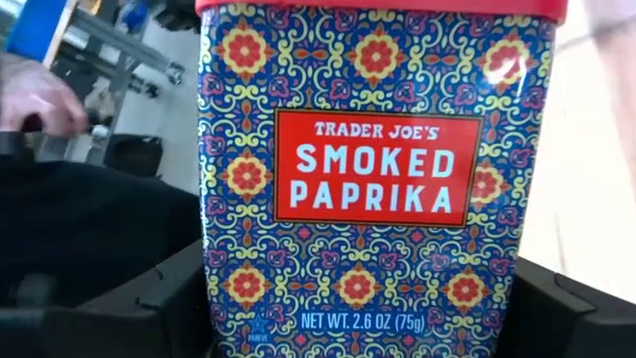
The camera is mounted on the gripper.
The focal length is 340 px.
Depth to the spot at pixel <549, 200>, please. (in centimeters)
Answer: about 26.7 centimeters
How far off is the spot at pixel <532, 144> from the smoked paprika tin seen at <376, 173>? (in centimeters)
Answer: about 2.8 centimeters
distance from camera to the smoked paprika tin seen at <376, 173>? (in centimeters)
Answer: about 6.3 centimeters
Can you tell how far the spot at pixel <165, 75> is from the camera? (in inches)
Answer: about 133.8 inches
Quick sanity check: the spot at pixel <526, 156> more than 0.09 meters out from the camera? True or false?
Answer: false
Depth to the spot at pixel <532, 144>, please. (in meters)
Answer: about 0.062 meters
